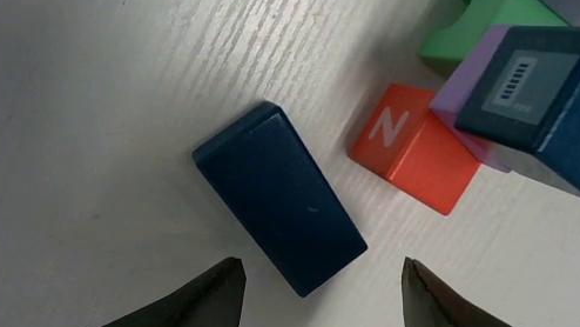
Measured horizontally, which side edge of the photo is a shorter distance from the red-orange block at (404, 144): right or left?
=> right
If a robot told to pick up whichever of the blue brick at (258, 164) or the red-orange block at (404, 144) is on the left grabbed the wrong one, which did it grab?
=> the red-orange block
